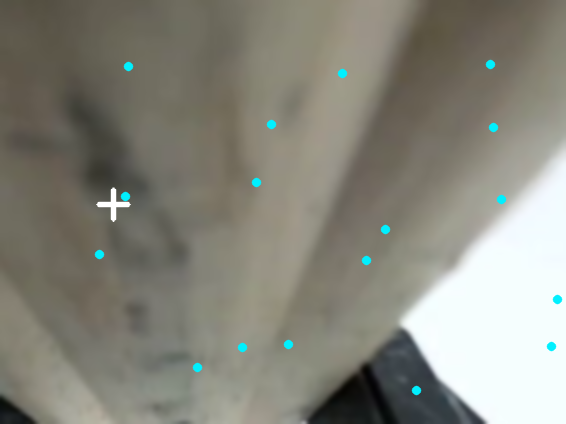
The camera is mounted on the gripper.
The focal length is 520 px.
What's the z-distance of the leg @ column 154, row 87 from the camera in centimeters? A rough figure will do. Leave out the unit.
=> 4
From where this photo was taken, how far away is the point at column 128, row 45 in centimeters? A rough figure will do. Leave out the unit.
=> 4
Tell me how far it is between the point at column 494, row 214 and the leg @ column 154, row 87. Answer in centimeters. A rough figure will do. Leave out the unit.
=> 4
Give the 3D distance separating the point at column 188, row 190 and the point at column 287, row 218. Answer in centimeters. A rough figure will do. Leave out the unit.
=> 1
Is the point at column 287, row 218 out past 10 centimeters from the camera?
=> No
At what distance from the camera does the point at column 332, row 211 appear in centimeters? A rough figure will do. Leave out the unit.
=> 5
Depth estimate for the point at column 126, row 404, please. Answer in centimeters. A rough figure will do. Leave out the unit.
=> 6
